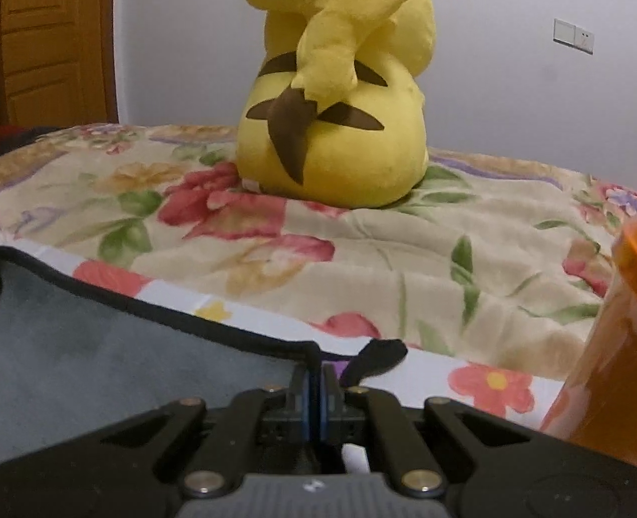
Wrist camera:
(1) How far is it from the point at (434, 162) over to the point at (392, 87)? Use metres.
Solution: 0.221 m
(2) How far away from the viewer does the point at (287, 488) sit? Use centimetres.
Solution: 5.2 cm
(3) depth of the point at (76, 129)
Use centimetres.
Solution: 72.1 cm
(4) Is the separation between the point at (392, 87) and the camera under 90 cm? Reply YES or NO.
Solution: YES
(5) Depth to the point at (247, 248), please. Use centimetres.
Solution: 34.2 cm
